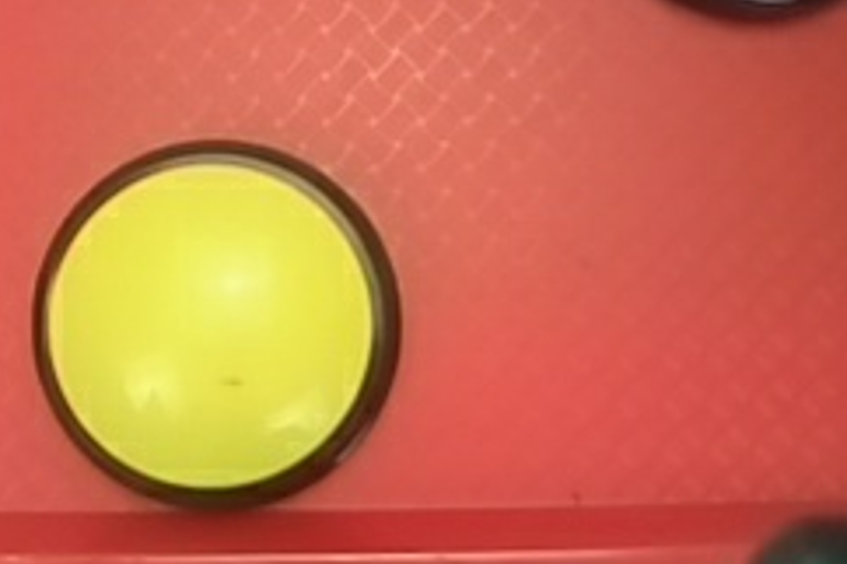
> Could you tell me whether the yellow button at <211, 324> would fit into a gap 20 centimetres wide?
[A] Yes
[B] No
[A]
